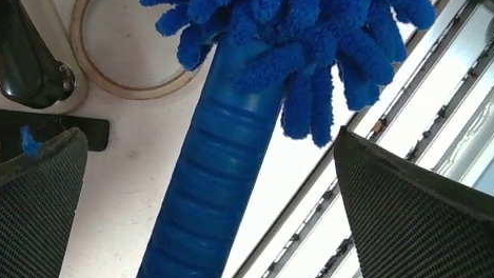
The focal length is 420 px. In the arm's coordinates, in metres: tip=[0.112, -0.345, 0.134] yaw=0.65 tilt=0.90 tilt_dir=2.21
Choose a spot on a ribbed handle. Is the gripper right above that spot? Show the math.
Ribbed handle: at (209, 184)
Where the gripper would land: (209, 138)
Error right in the picture ≈ 0.000 m
Error up in the picture ≈ -0.009 m
Picture right, in the arm's axes = (cos(yaw), sin(yaw)) = (cos(0.65), sin(0.65)) = (0.796, 0.605)
Picture up, in the arm's axes = (-sin(yaw), cos(yaw)) = (-0.605, 0.796)
Move = error right · picture right + error up · picture up = 0.000 · (0.796, 0.605) + (-0.009) · (-0.605, 0.796) = (0.005, -0.007) m
Target = tip + move = (0.112, -0.345) + (0.005, -0.007) = (0.117, -0.352) m
Distance to move = √(0.005² + (-0.007)²) = 0.009 m
Lined up (within 0.02 m)? 0.009 < 0.02, so yes
